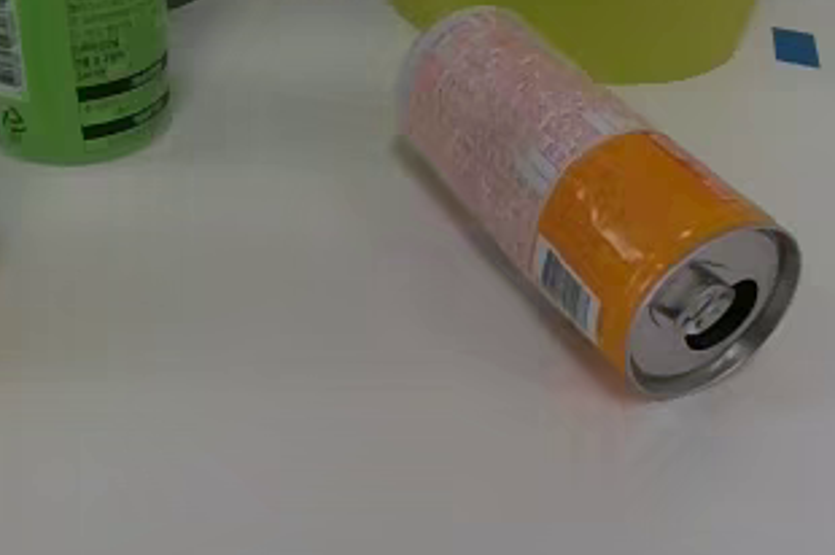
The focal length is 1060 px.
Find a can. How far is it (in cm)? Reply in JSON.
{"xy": [672, 276], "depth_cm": 24.3}
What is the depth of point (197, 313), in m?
0.281
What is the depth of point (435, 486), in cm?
24.3
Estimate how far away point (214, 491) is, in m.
0.235
